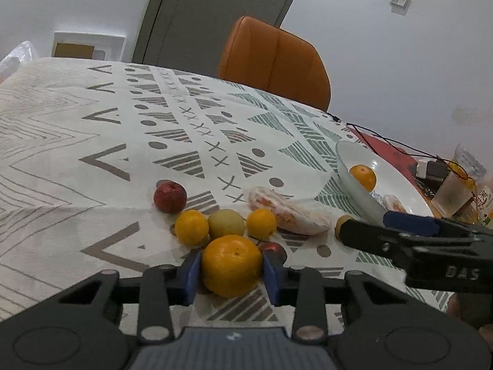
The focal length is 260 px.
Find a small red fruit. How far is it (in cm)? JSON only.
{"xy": [169, 198], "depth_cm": 19.1}
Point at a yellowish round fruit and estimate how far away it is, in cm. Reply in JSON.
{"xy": [262, 221], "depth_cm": 20.6}
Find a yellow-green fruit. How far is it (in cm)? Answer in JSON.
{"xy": [224, 222], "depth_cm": 18.4}
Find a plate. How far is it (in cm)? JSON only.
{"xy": [352, 153], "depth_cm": 39.7}
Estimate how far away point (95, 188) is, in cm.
18.2
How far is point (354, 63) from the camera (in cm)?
110.6
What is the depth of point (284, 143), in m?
0.374
